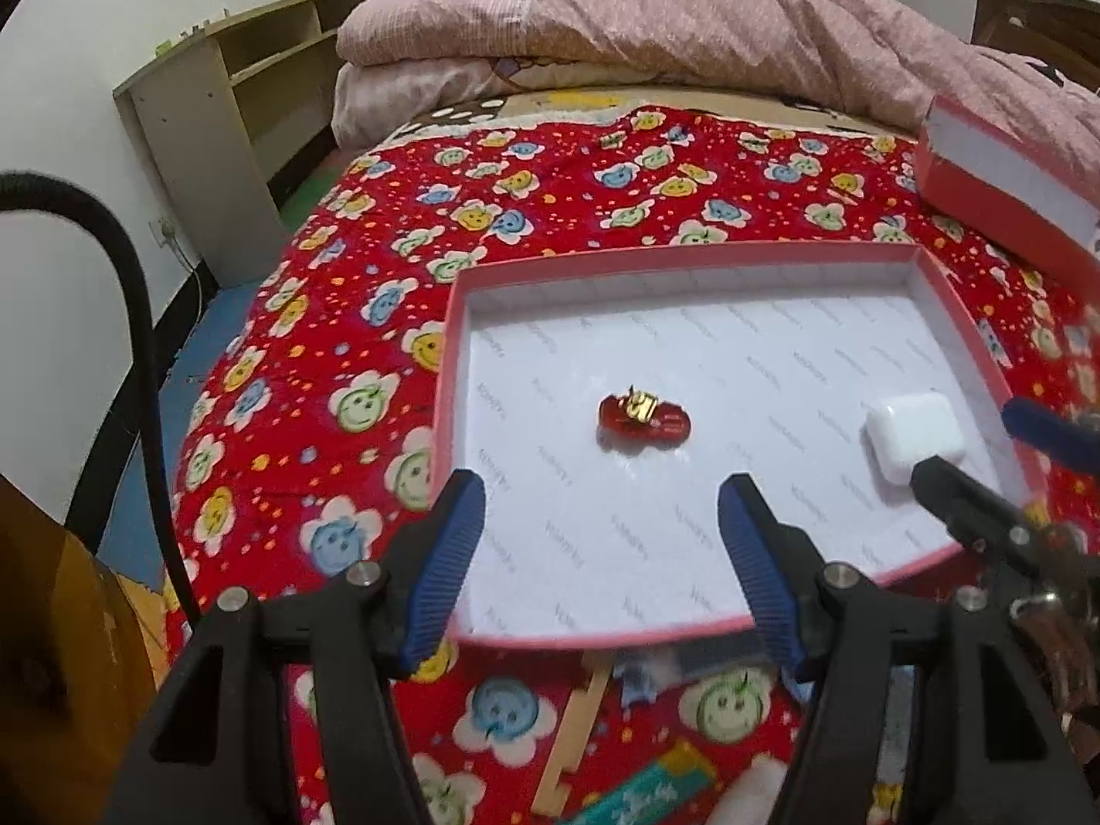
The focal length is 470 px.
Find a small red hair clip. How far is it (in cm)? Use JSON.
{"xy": [637, 415], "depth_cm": 20.0}
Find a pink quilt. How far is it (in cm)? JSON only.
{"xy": [723, 21], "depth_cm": 53.8}
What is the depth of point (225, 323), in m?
1.031
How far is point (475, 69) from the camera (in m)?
0.566
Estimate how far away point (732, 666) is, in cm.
15.1
